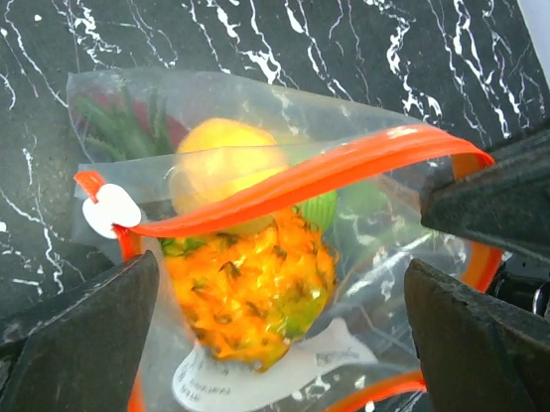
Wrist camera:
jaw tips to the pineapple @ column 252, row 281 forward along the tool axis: 3.3 cm
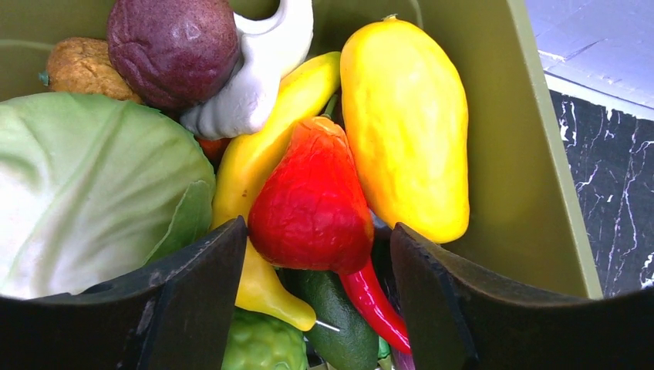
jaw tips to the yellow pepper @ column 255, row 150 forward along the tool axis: 4.2 cm
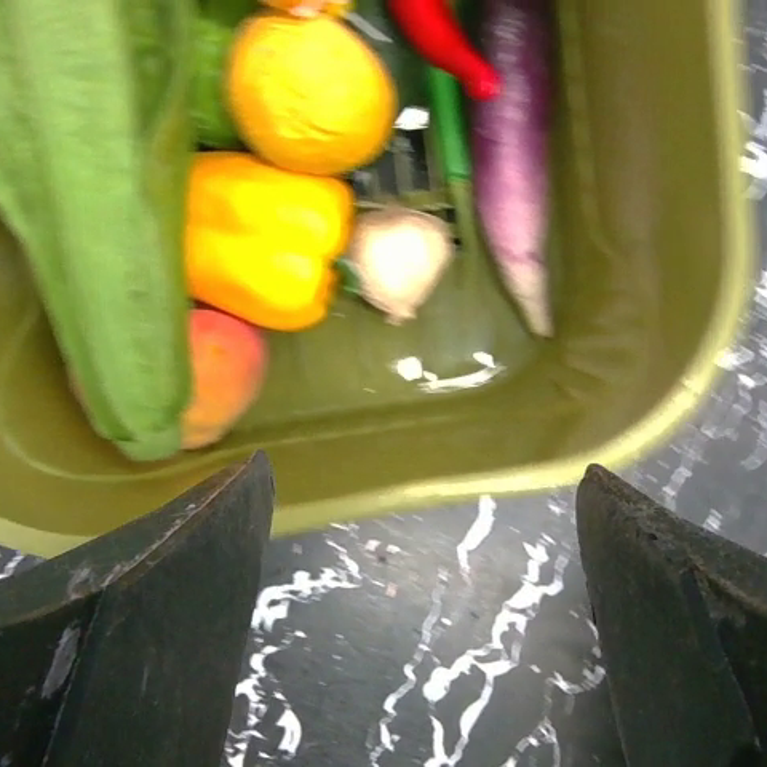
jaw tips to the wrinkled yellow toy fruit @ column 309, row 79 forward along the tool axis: 15.5 cm
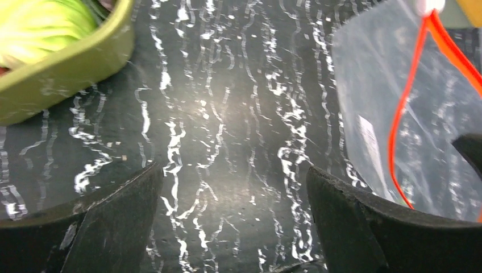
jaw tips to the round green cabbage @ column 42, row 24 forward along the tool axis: 13.1 cm
